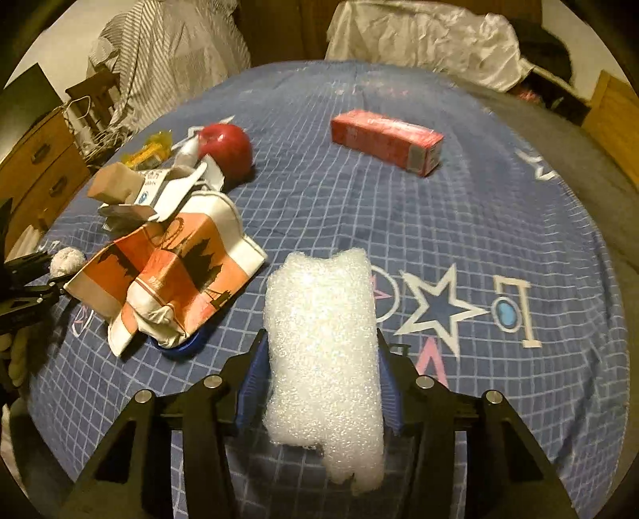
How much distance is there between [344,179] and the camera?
228mm

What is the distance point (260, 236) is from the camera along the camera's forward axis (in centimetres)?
18.4

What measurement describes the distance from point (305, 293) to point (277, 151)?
0.22 metres

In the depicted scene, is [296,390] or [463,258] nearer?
[296,390]

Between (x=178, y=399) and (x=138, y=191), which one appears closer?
(x=178, y=399)

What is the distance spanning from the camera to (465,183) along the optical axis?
0.726ft

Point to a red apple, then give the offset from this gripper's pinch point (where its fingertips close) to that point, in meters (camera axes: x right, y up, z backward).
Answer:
[227, 149], offset (-0.087, 0.153, -0.068)

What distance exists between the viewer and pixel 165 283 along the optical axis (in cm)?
11.2

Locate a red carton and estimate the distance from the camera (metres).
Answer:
[387,141], 0.230 metres

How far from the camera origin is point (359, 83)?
0.48 metres

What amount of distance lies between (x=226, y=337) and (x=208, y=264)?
4.3 cm

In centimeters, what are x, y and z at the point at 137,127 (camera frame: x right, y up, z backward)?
(-89.1, 72.1, -78.9)

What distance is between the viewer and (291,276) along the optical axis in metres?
0.12

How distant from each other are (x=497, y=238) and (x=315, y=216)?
6.42 inches

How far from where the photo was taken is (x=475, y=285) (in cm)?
15.0

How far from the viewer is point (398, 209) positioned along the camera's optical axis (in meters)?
0.20

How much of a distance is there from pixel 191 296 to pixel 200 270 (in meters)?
0.02

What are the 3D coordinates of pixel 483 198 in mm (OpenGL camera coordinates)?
(171, 79, -207)

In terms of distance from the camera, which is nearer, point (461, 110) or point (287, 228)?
point (287, 228)
